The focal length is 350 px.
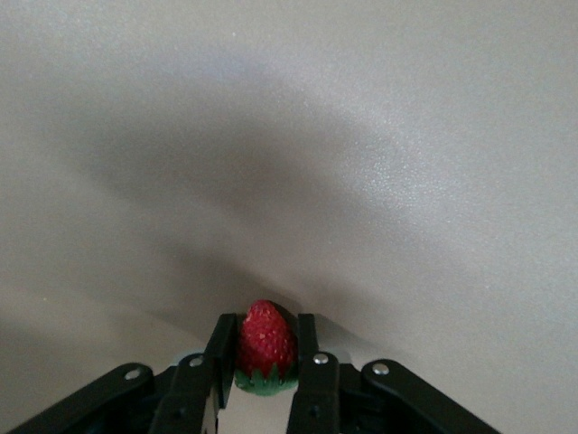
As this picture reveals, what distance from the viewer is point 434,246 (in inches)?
5.70

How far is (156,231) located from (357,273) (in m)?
0.088

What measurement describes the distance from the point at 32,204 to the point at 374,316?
156mm

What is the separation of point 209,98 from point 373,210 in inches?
3.17

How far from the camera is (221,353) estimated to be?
116 mm

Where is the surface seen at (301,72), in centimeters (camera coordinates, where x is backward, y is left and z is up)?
(-13.6, -0.4, 5.7)

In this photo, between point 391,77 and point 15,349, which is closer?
point 391,77

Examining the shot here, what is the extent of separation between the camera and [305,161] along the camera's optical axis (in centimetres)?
14.2

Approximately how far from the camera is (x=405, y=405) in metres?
0.092

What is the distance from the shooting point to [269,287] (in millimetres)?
152

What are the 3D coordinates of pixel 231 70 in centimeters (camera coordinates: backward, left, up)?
(-13.8, 2.4, 5.9)

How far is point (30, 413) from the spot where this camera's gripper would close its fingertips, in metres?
0.121

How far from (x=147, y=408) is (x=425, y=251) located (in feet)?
0.378

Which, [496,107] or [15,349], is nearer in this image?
[496,107]

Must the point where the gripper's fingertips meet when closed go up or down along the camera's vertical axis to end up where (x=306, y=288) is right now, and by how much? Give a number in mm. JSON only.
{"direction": "up", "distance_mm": 29}

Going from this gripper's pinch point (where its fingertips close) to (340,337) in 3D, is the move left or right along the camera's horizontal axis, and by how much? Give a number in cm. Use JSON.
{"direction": "right", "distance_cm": 3.2}

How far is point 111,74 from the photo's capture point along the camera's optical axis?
0.459ft

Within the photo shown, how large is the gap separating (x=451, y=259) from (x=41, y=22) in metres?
0.191

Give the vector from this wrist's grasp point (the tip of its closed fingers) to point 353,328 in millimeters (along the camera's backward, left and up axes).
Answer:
(11, -38, 11)

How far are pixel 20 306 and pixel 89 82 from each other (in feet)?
0.347

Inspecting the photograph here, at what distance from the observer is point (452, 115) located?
0.136 m

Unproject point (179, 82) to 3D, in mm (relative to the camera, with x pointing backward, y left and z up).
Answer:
(-139, 45, 54)

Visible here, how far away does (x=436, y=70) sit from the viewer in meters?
0.133

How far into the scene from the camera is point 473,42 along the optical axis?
0.131m
